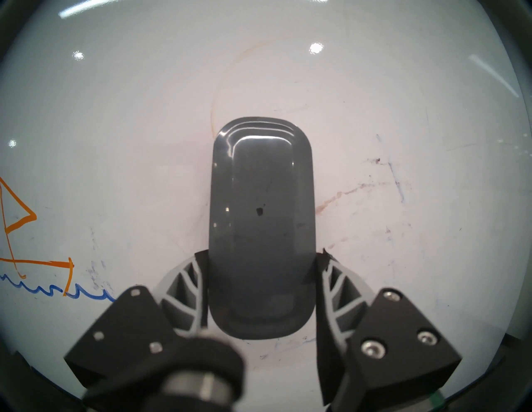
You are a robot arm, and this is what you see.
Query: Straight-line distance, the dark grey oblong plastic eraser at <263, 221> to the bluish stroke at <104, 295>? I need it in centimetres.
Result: ~14.8 cm
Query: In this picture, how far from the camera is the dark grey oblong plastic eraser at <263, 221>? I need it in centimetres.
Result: ~10.9 cm
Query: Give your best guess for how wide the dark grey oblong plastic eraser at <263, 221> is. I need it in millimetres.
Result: ~58 mm
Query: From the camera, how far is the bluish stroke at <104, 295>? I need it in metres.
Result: ~0.142 m
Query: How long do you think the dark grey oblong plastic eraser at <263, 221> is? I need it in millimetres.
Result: ~127 mm
